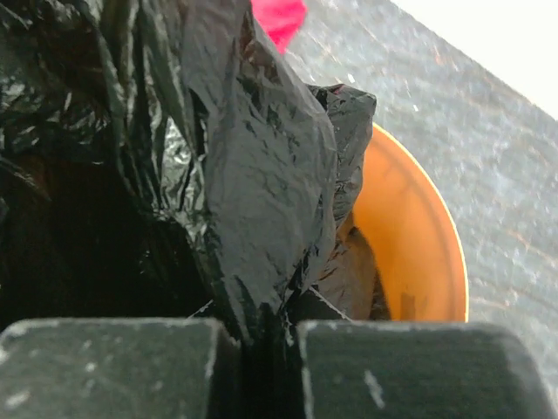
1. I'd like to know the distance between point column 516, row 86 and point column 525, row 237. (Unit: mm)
219
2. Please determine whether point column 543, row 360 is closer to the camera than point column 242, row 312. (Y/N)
N
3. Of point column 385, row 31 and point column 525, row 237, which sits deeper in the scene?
point column 385, row 31
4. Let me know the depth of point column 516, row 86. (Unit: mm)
533
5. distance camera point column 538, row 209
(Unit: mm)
481
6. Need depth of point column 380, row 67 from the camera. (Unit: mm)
534
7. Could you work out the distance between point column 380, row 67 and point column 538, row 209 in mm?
280
